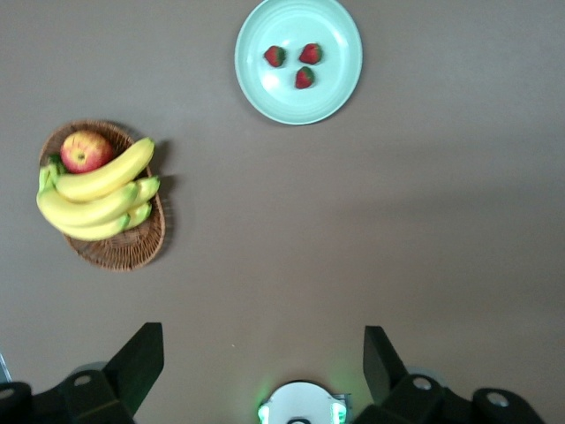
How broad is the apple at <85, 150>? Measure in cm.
7.6
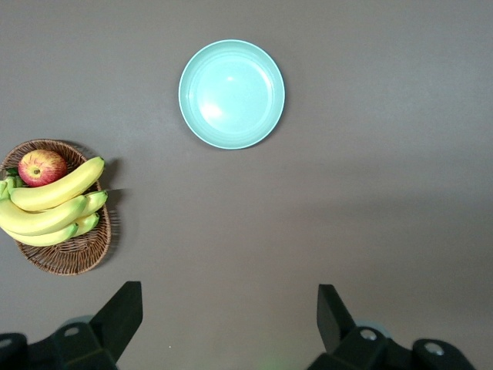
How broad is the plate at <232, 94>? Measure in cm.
19.8
